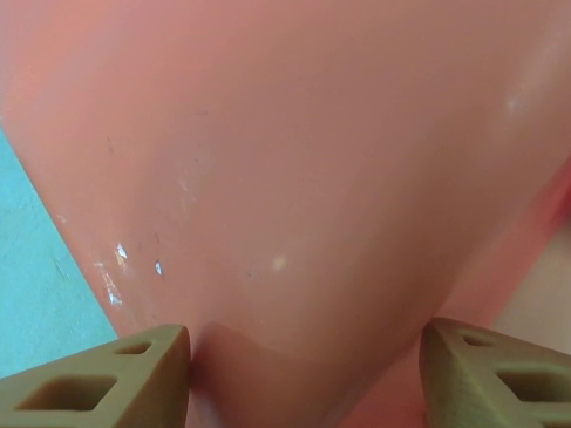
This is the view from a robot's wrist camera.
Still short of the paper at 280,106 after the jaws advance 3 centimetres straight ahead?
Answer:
no
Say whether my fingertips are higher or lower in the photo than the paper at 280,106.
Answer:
The fingertips are lower in the photo.
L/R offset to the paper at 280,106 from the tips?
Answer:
Something like 0.5 centimetres left.
